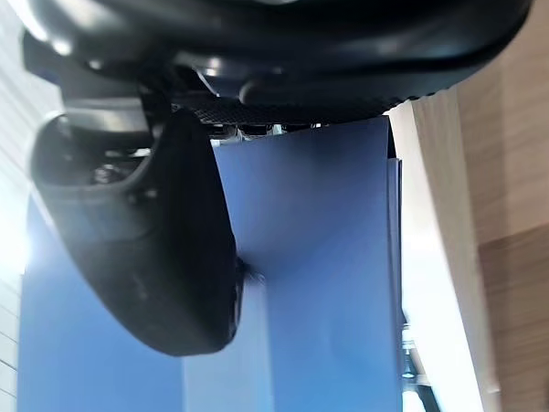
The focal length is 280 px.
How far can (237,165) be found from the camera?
0.099 m

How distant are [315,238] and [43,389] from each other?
14.1 cm

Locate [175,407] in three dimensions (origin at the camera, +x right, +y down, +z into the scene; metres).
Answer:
(-0.041, 0.084, 0.115)

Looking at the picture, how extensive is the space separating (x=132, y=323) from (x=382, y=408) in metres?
0.093

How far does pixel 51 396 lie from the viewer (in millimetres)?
125

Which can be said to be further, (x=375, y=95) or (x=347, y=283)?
(x=347, y=283)

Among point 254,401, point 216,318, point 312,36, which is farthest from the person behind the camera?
point 254,401

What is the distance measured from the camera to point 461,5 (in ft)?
0.138

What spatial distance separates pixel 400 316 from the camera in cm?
9.2

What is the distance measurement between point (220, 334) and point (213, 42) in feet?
0.231

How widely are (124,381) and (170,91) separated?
0.123m

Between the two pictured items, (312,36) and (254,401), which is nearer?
(312,36)

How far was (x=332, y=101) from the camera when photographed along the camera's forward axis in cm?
6.9

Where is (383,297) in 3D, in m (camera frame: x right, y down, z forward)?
(0.036, 0.031, 0.091)

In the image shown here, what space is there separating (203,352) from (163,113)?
0.064 m

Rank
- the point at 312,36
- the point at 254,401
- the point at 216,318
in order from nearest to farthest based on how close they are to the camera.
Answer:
the point at 312,36 → the point at 216,318 → the point at 254,401

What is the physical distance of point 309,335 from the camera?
0.101m

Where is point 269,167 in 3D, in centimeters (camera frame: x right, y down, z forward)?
(-0.2, -1.3, 9.7)

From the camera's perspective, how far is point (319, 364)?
10.3 centimetres

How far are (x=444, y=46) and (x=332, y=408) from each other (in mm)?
120

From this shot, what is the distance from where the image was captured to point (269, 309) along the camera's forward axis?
0.331 ft

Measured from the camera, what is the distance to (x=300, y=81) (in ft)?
0.190

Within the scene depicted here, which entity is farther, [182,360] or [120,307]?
[182,360]
